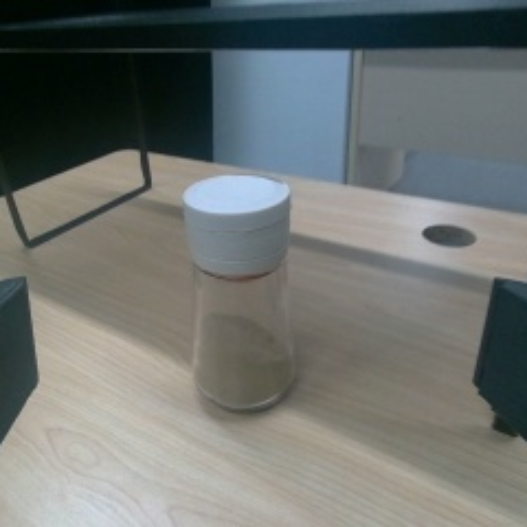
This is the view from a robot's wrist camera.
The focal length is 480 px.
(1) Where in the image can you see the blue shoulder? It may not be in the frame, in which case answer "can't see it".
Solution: can't see it
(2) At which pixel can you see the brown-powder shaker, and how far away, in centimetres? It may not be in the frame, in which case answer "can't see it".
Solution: (242, 297), 29.6 cm
